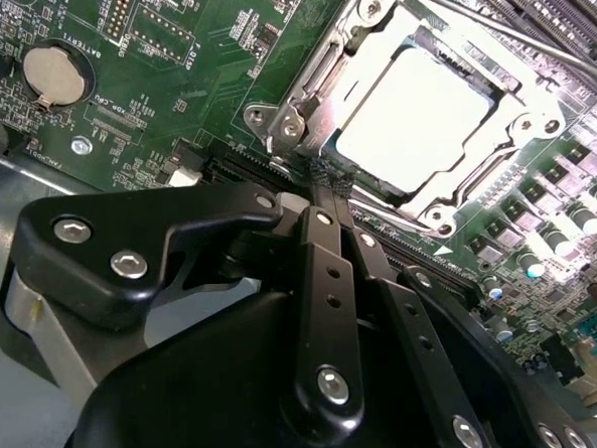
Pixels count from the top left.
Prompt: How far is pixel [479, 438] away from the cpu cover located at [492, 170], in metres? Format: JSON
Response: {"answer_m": 0.113}

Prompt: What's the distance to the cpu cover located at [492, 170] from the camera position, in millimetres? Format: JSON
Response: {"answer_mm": 153}

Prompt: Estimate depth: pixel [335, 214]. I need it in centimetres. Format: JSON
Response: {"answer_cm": 12.9}

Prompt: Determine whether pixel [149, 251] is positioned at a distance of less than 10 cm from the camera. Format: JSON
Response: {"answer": true}

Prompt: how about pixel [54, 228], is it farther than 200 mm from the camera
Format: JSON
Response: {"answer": false}

